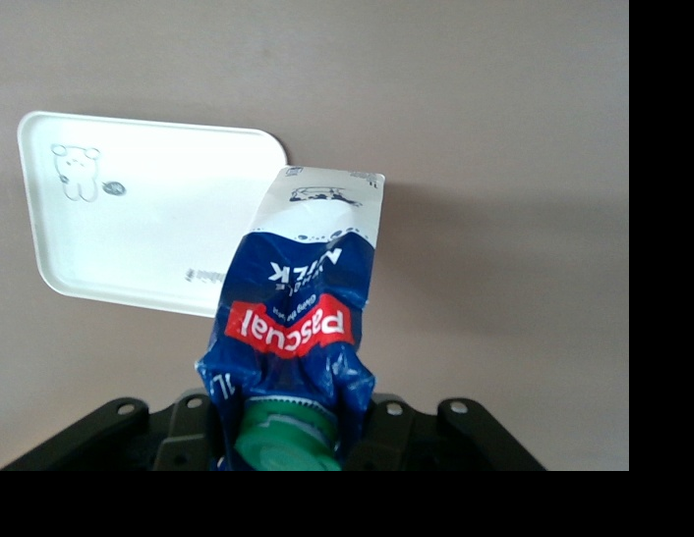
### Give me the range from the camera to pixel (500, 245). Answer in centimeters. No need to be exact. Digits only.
39

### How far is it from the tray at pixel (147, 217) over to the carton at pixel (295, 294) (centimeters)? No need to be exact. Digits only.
36

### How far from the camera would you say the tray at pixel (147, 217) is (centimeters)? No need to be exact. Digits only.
44

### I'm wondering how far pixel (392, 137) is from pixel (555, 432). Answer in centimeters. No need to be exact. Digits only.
40

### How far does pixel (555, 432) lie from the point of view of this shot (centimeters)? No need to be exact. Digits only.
44

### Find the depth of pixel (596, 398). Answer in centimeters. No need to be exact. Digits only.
42

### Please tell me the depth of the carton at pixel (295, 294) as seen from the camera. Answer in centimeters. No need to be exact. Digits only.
14

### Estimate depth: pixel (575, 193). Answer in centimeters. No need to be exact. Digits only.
37

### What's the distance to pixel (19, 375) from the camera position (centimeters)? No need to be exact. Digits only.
55

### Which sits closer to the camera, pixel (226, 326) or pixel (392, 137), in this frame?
pixel (226, 326)

